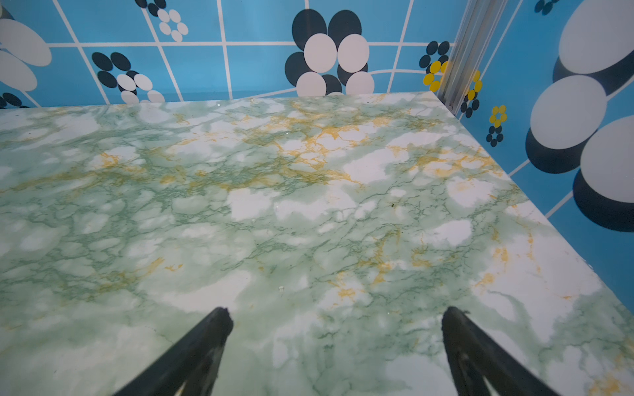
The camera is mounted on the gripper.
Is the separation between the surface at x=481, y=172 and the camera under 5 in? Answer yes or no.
no
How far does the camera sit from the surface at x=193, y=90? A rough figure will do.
38 cm
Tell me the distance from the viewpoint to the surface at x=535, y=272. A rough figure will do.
19 cm
